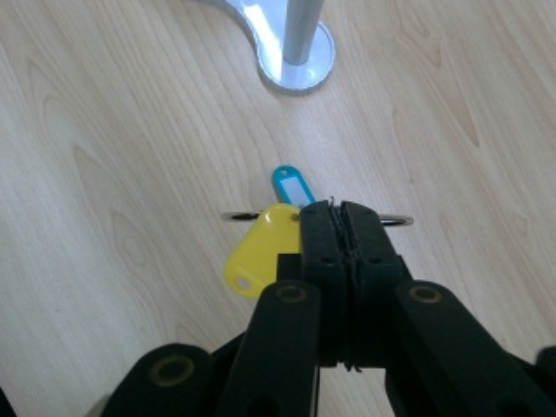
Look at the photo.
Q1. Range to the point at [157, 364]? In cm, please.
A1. Around 5.8 cm.

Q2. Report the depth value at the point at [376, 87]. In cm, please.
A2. Around 29.2 cm.

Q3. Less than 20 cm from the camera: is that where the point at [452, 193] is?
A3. No.

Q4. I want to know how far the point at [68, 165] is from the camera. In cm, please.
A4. Around 28.7 cm.

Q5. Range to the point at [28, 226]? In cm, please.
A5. Around 28.6 cm.

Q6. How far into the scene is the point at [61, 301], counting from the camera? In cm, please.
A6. Around 28.8 cm.

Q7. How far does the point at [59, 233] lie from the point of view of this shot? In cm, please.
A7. Around 28.7 cm.

